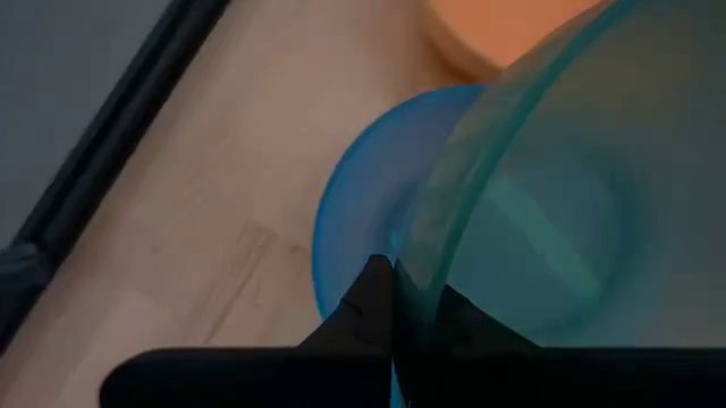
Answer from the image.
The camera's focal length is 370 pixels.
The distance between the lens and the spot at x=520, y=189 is 12.4 centimetres.
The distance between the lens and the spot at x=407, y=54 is 24.5 centimetres.
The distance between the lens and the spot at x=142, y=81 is 21.4 centimetres.
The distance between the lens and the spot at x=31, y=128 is 22.2 centimetres.
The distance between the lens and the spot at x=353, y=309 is 7.1 centimetres.
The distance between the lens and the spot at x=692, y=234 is 12.7 centimetres.
